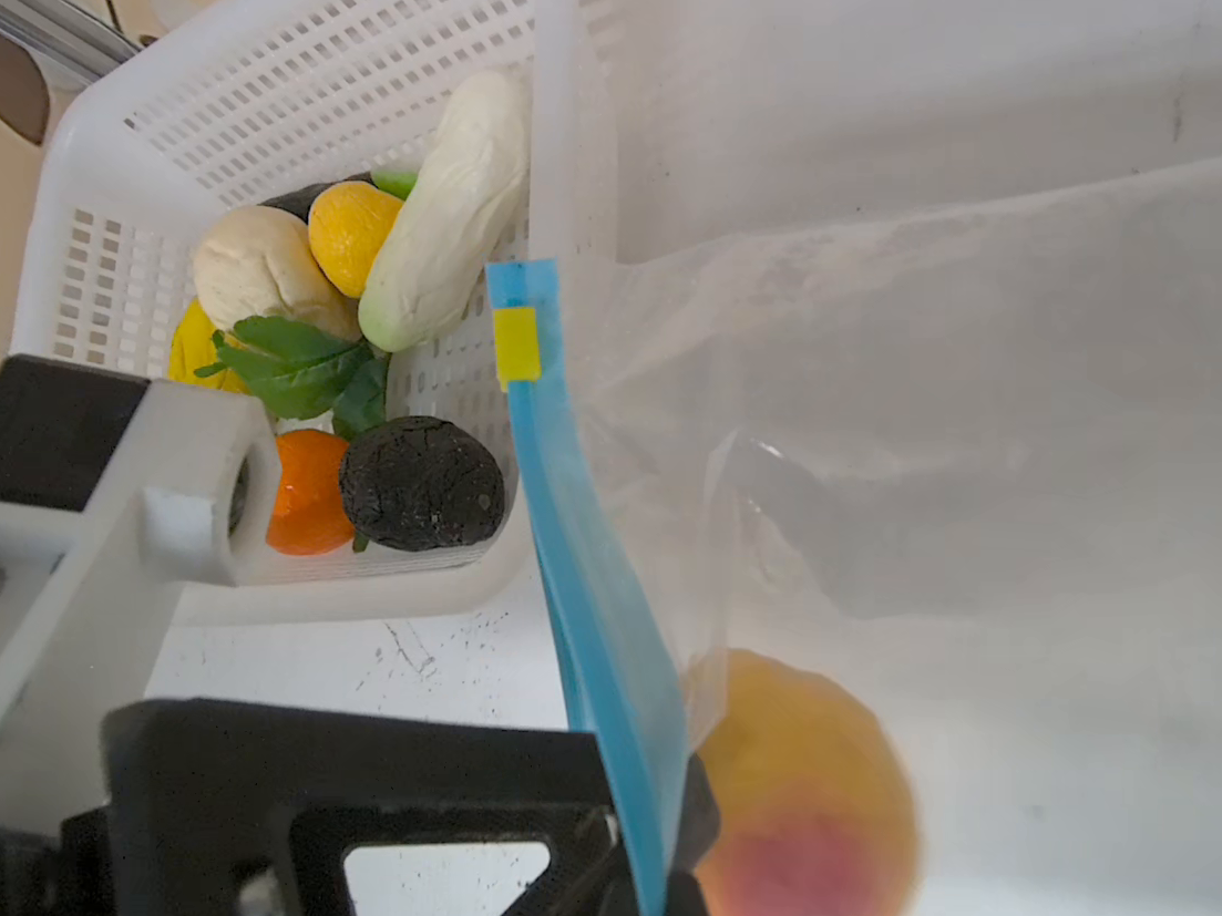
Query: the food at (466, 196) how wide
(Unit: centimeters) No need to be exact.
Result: 4
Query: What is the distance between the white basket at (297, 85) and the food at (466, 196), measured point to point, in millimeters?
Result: 95
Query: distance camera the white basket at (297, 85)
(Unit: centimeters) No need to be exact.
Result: 34
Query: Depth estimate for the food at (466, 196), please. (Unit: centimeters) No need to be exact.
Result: 34
